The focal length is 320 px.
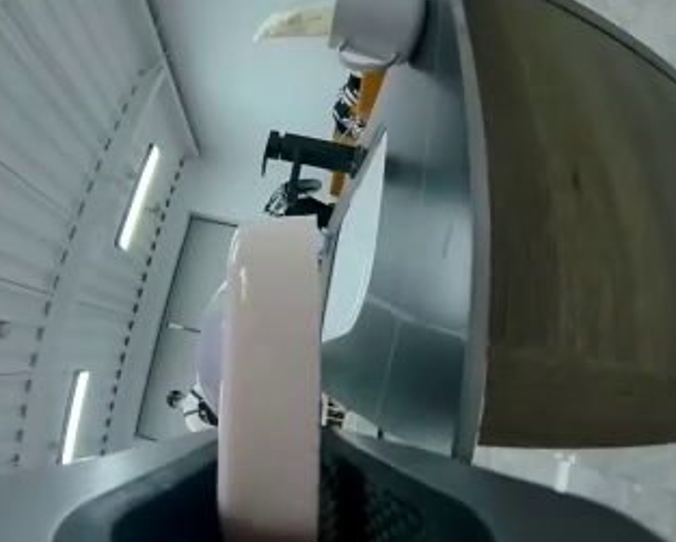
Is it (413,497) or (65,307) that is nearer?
(413,497)

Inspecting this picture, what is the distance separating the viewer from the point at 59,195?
2.114 metres

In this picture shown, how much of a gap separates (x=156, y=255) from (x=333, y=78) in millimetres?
3246

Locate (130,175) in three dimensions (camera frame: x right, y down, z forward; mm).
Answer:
(-2231, -1053, 3021)

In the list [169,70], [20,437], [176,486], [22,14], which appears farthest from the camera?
[169,70]

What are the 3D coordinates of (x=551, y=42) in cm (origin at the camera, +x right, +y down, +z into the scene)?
(18.7, -18.9, 22.3)

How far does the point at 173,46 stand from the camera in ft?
10.208

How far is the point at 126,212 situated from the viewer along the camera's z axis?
119.96 inches

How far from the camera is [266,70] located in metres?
3.413

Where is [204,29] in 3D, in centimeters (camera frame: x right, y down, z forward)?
(-138.1, -268.2, 287.9)

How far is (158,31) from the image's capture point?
2.877 m

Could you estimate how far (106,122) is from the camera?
2.488 metres

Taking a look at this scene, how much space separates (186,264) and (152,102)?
2.153 metres

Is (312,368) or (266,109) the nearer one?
(312,368)

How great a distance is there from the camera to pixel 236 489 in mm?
63

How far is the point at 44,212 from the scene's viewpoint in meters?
1.982

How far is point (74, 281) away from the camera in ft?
7.869

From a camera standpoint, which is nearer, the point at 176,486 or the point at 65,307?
the point at 176,486

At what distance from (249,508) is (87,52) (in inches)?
130.78

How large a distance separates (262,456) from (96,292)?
12.358 feet

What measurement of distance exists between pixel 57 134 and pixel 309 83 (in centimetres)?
275.5

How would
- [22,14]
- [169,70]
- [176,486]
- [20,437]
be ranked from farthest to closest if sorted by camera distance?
[169,70], [20,437], [22,14], [176,486]

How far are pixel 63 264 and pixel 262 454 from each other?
3435 millimetres
